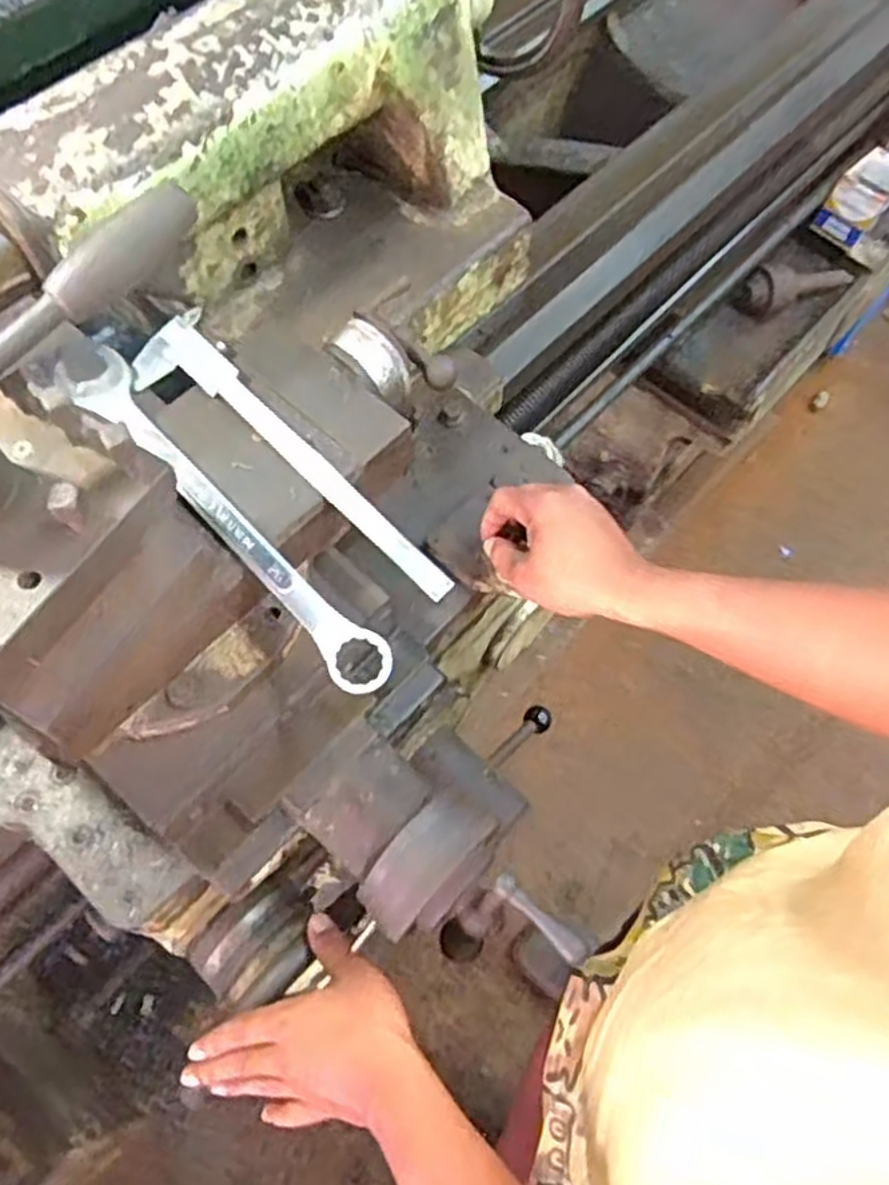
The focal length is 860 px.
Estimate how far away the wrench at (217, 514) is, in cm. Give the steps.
Edge pixels: (92, 375), (383, 686)
Physical span across the line of sight ≈ 27.1 cm
Apparent span = √((383 − 92)² + (686 − 375)²) = 426 px
Distance from the camera = focal length × physical span ÷ apparent span = 860 × 27.1 ÷ 426 = 54.7 cm
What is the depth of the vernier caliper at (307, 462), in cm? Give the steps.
Edge pixels: (158, 331), (436, 603)
Physical span across the line of sight ≈ 25.7 cm
Apparent span = √((436 − 158)² + (603 − 331)²) = 389 px
Distance from the camera = focal length × physical span ÷ apparent span = 860 × 25.7 ÷ 389 = 56.8 cm
